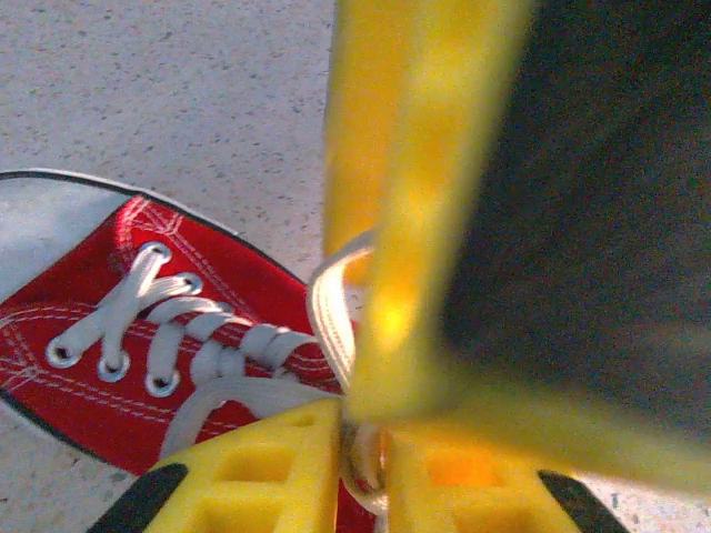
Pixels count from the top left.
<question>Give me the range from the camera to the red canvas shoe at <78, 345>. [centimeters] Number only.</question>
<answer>12.5</answer>
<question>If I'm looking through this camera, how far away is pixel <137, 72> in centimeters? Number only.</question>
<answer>24.3</answer>
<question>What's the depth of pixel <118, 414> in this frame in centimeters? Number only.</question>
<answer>12.2</answer>
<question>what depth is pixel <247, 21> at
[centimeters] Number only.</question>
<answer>28.0</answer>
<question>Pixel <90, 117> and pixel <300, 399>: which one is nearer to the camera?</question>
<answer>pixel <300, 399></answer>
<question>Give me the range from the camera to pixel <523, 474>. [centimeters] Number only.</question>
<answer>6.2</answer>
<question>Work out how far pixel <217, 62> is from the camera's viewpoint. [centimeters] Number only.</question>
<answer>25.7</answer>
